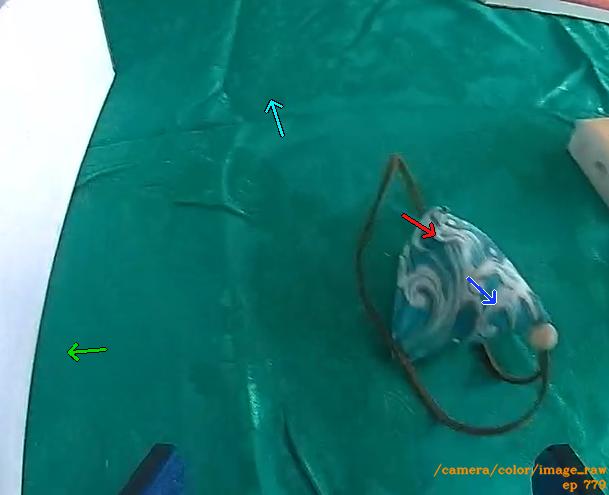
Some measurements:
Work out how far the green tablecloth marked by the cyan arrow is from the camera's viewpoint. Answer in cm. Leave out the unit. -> 25.6
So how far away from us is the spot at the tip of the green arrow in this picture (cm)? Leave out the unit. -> 17.4
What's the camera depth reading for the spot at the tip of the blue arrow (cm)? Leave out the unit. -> 15.2
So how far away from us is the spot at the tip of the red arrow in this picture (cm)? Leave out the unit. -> 16.1
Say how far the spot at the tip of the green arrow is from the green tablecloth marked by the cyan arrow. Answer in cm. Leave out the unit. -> 15.8
